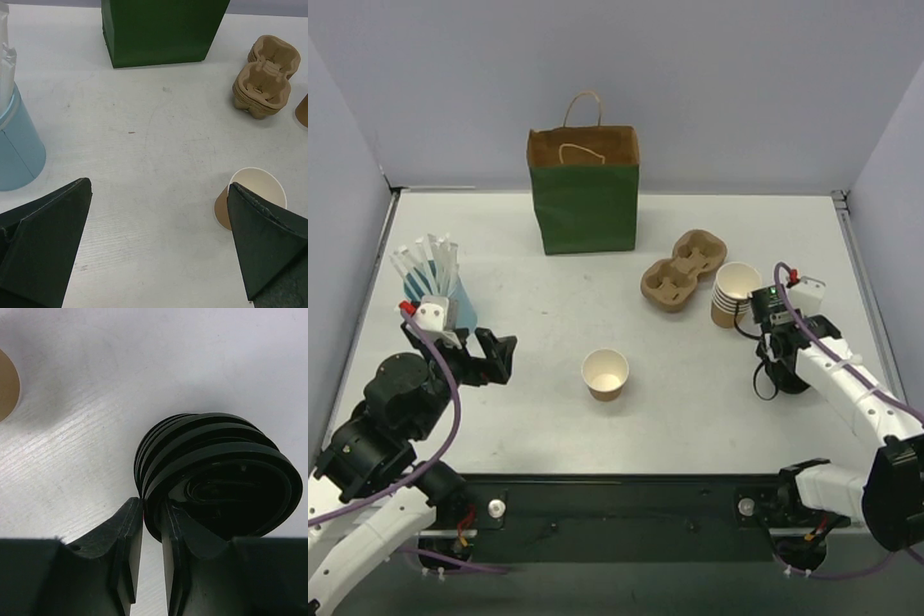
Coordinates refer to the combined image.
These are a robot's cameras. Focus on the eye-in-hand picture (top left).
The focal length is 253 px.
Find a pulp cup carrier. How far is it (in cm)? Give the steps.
Pixel: (265, 77)
Endpoints: (244, 66), (290, 89)
Apparent size = √((290 - 244)² + (89 - 66)²) = 51 px
True size ≈ 10.3 cm
Depth = focal length · true size / apparent size = 253 · 10.3 / 51 = 51.1 cm
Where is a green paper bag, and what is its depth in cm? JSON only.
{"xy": [162, 32], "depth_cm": 46.8}
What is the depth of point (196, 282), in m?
0.366
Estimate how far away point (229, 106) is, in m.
0.534
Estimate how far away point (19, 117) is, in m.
0.285
